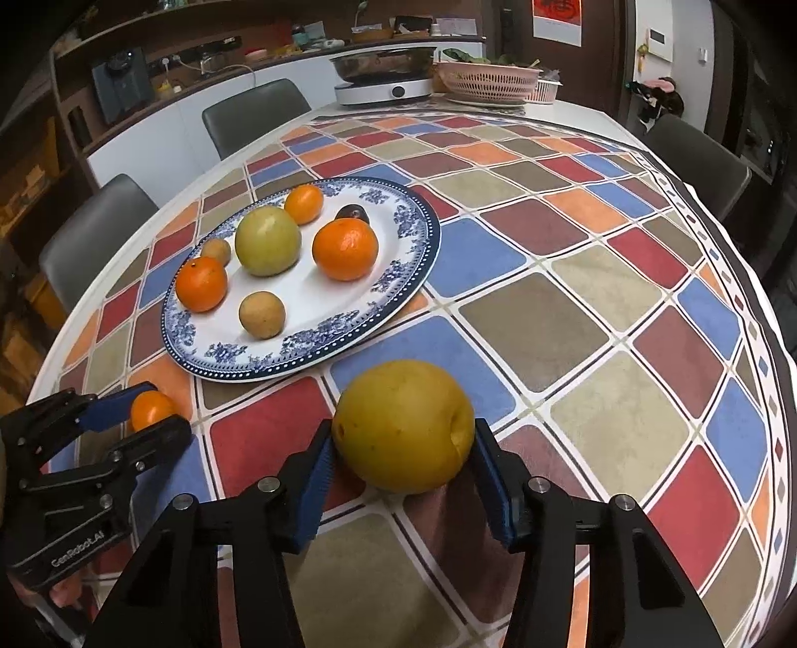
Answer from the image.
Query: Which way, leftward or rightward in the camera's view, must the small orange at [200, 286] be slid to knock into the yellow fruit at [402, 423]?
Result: rightward
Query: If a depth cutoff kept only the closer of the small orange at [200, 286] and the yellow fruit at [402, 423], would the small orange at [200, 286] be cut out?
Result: yes
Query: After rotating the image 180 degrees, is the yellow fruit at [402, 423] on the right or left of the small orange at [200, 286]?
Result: left
